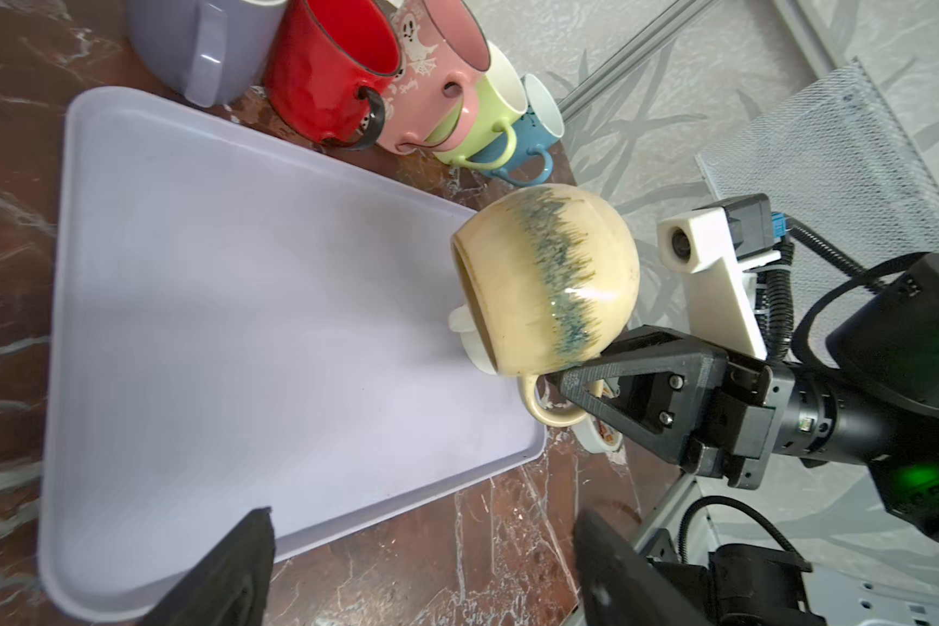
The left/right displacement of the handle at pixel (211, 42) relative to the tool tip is 0.119 m left.
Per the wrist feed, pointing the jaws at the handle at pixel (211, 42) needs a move up.
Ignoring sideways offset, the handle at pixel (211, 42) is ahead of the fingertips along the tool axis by 0.190 m.
